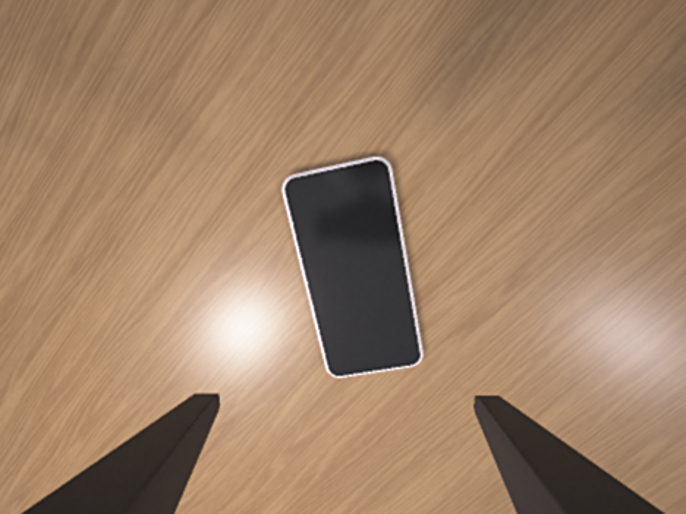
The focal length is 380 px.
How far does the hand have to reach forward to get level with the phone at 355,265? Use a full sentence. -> Counting only the direction the gripper points, the phone at 355,265 is ahead of the jaw tips by 15.0 centimeters.
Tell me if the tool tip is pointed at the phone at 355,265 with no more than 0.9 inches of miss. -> Yes
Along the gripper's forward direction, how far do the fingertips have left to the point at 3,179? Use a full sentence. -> Projected onto the approach axis, the distance from the fingertips to the point at 3,179 comes to 17.2 centimeters.
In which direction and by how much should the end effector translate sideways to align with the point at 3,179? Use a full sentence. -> The side-to-side move that centers the gripper on the point at 3,179 is 24.7 centimeters left.
